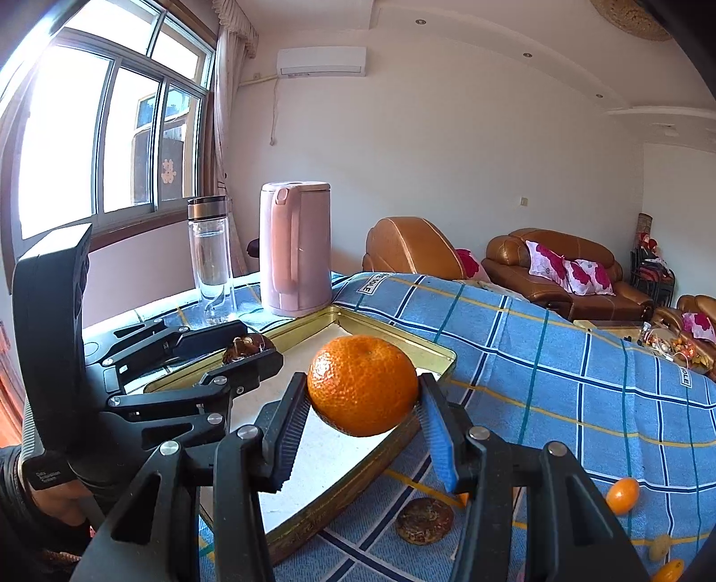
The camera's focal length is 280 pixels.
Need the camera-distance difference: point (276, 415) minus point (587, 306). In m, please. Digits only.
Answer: -1.65
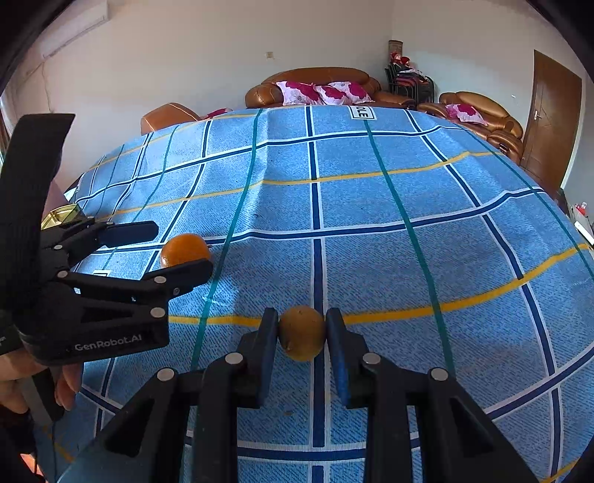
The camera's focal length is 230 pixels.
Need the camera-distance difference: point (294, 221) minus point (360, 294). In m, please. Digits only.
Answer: 0.05
